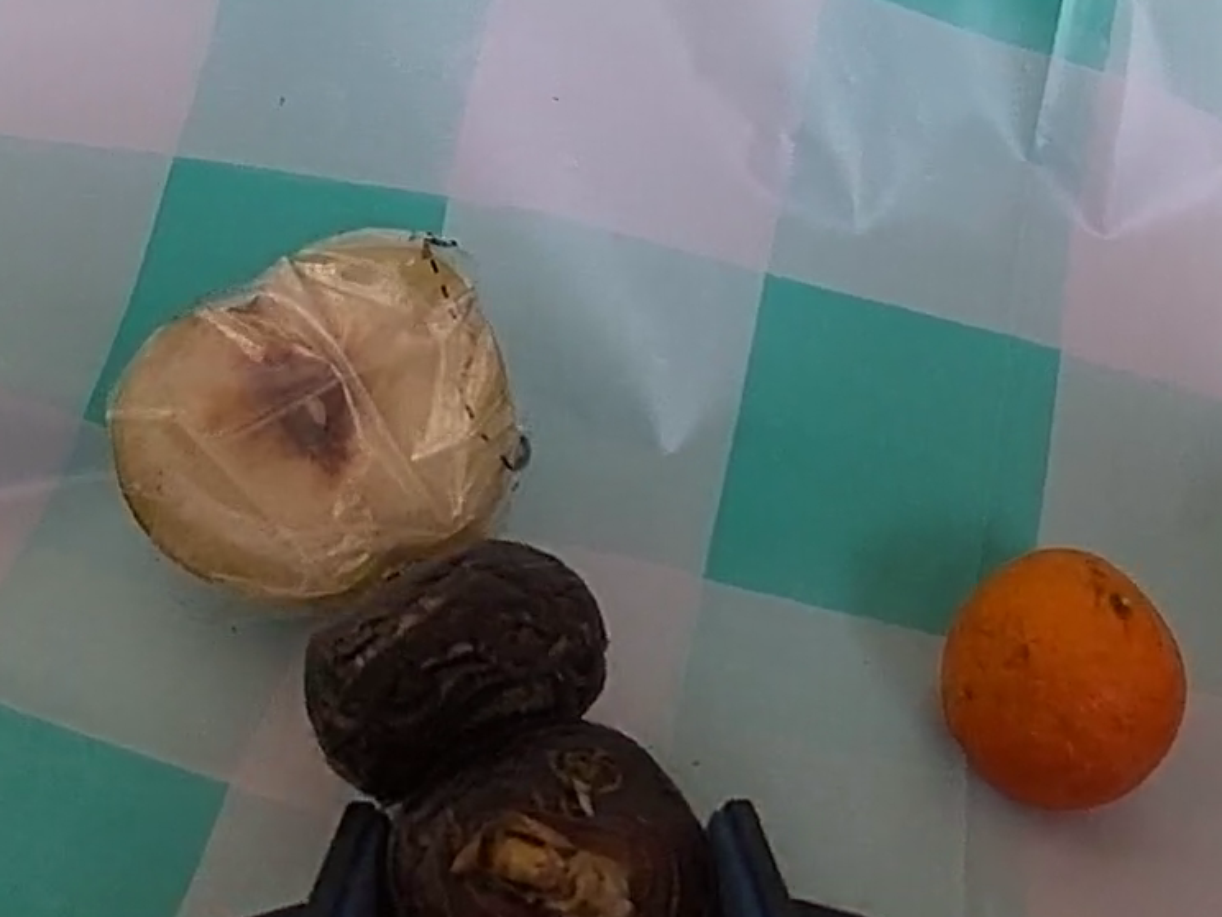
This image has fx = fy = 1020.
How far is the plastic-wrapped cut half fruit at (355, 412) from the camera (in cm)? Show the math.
True size ≈ 6.1 cm
Endpoints: (132, 518), (499, 345)
Size in pixels = √((499 - 132)² + (518 - 345)²) = 406 px
Depth = focal length · true size / size in pixels = 1020 · 6.1 / 406 = 15.3 cm
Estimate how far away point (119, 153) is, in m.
0.172
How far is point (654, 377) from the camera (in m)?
0.173
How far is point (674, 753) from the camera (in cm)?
14.6
